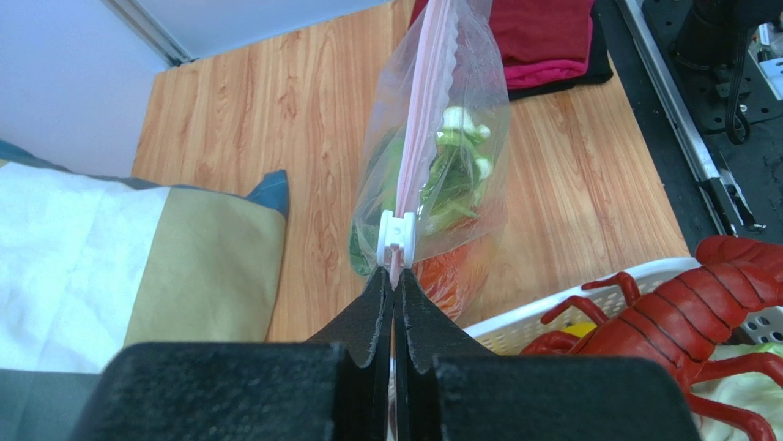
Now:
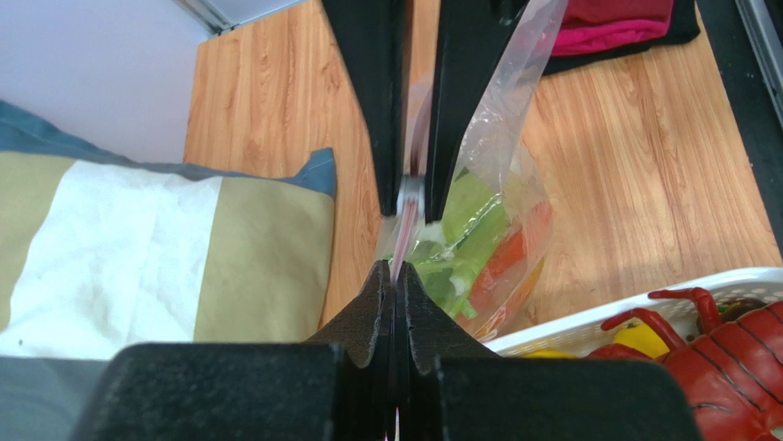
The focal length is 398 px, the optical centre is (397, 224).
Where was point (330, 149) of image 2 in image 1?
[284, 172]
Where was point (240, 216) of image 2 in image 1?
[186, 224]
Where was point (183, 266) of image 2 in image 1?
[119, 271]
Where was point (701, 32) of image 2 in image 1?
[614, 74]
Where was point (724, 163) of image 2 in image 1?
[641, 181]
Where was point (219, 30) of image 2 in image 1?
[178, 63]
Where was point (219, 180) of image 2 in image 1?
[167, 190]
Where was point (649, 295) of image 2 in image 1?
[582, 287]
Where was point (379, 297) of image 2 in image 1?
on the gripper
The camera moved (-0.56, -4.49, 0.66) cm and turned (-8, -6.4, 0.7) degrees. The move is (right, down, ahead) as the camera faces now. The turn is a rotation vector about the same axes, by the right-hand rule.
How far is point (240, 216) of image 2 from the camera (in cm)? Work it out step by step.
Match in image 1: (186, 224)
Lens distortion: small
Without the rotation = (186, 224) rotated by (8, 6.4, -0.7) degrees = (238, 172)
Parallax in y = 172 - 216 = -44 px
Pixels from centre = 172 - 224 = -52 px
Depth = (focal length * move down - pixels from centre * move ahead) / parallax = (398 * (-4.49) - (-52) * 0.66) / (-44) = (-1787.02 - (-34.32)) / (-44) = -1752.7 / (-44) = 39.8 cm
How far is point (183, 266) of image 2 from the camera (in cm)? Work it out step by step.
Match in image 1: (119, 271)
Lens distortion: small
Without the rotation = (119, 271) rotated by (8, 6.4, -0.7) degrees = (182, 217)
Parallax in y = 217 - 266 = -49 px
Pixels from centre = 217 - 224 = -7 px
Depth = (focal length * move down - pixels from centre * move ahead) / parallax = (398 * (-4.49) - (-7) * 0.66) / (-49) = (-1787.02 - (-4.62)) / (-49) = -1782.4 / (-49) = 36.4 cm
